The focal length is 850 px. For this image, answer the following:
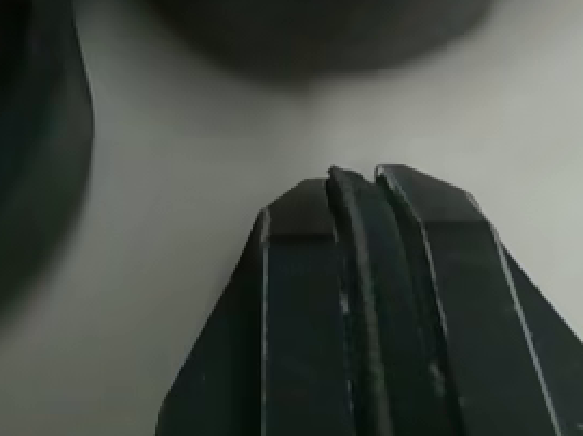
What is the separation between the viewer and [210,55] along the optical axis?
111 mm

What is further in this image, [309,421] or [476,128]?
[476,128]

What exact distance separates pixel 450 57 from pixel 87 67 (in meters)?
0.048

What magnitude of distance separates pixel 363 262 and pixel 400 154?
0.126 ft

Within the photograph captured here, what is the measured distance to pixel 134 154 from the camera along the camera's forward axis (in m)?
0.107

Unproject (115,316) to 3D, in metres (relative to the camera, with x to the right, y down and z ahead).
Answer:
(-0.019, 0.011, 0.097)

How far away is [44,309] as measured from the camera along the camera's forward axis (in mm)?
96

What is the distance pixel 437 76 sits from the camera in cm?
11.2

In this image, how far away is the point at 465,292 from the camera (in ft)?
0.228

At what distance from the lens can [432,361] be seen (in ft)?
0.215

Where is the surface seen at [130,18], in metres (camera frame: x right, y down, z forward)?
(-0.022, -0.027, 0.113)

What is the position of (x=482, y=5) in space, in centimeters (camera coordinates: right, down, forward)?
(2.4, -2.7, 10.7)

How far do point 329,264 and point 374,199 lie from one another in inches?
0.57

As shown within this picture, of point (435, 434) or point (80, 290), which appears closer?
point (435, 434)

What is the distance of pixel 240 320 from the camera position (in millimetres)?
71

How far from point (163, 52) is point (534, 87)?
4.9 cm

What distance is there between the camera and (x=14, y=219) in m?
0.083

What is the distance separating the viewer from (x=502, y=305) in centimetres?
6.9

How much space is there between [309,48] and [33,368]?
0.047m

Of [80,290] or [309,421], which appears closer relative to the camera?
[309,421]

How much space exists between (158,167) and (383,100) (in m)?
0.030
